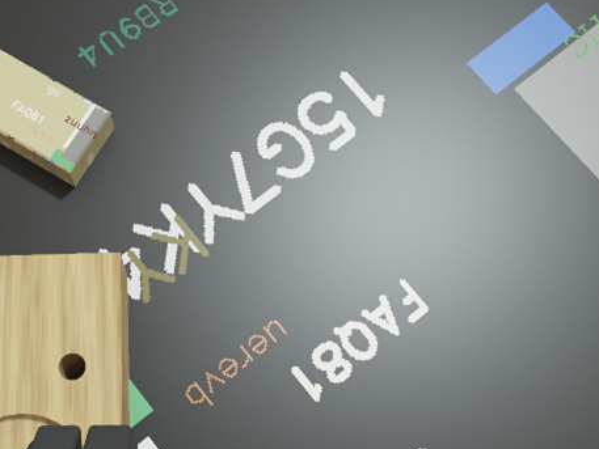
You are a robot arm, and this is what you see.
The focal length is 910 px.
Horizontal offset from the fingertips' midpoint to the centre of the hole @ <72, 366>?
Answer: ~3.5 cm
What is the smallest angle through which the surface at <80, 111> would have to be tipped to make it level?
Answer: ~0 deg
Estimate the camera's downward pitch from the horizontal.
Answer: ~73 deg
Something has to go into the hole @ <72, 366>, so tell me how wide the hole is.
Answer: ~0.8 cm
